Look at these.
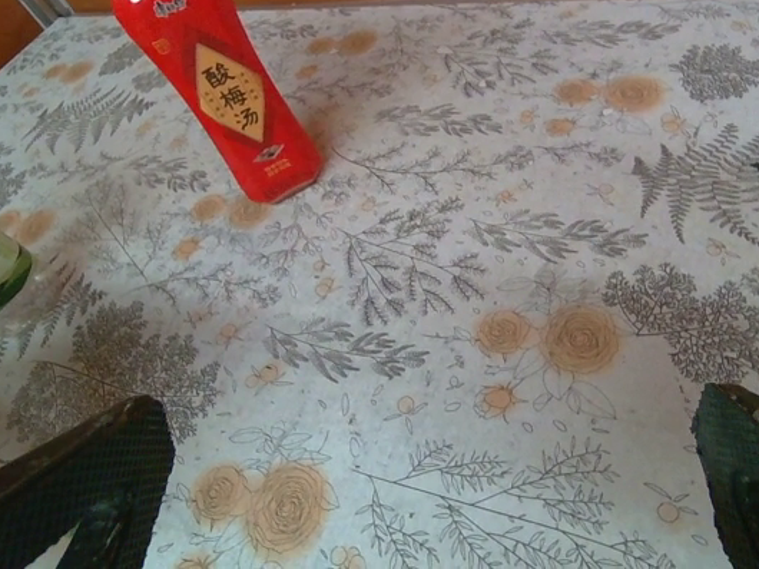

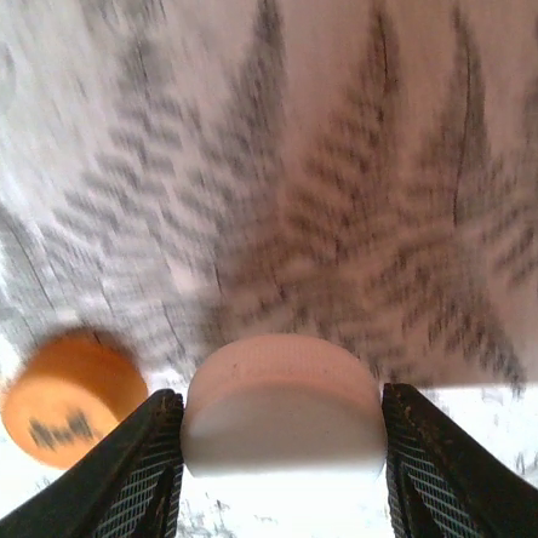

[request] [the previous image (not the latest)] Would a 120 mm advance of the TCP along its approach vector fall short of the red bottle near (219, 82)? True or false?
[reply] true
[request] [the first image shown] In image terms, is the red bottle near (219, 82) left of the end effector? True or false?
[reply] true
